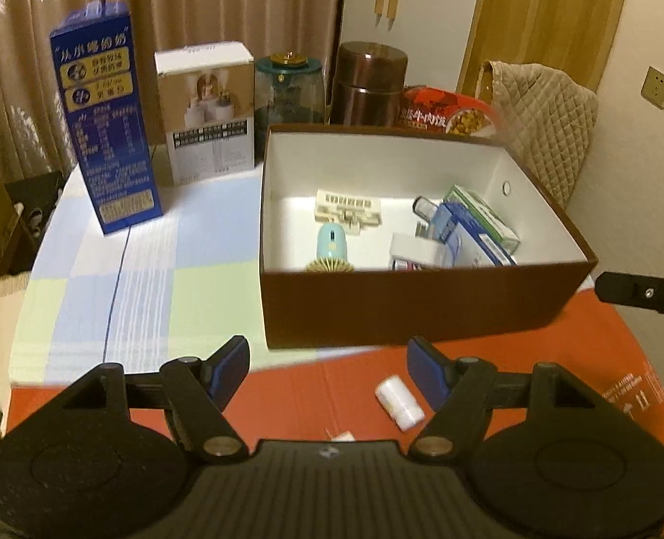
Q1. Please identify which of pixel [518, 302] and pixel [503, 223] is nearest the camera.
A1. The nearer one is pixel [518, 302].

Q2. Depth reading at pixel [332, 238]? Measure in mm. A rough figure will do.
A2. That's 415 mm.

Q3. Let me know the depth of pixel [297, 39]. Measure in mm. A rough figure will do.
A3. Maybe 1247 mm.

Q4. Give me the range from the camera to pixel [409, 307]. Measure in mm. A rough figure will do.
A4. The depth is 311 mm.

